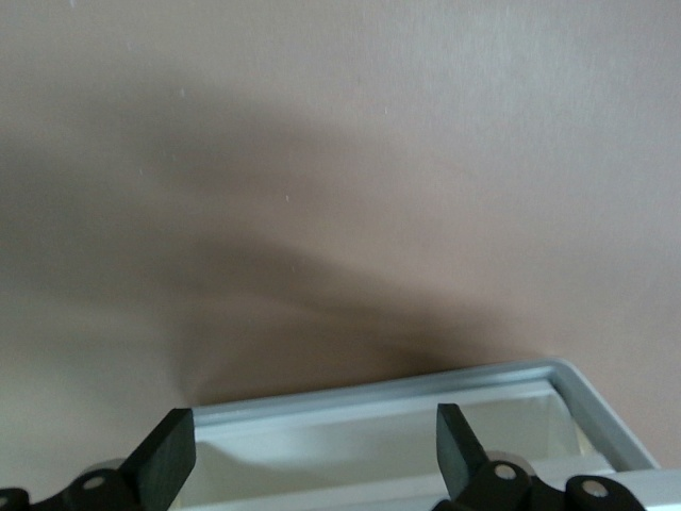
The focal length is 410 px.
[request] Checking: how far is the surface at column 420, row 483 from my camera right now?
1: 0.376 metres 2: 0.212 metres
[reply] 2
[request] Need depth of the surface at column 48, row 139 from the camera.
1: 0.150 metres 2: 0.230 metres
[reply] 2
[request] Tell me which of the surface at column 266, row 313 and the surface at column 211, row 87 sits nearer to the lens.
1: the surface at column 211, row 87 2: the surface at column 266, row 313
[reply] 1
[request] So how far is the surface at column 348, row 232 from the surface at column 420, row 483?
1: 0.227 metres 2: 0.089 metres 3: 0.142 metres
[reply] 3
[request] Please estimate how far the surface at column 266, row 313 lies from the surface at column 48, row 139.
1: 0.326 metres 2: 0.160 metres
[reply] 2
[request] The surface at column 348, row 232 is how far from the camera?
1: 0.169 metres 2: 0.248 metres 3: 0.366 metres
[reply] 2
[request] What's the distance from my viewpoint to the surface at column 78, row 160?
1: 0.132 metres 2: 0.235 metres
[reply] 2
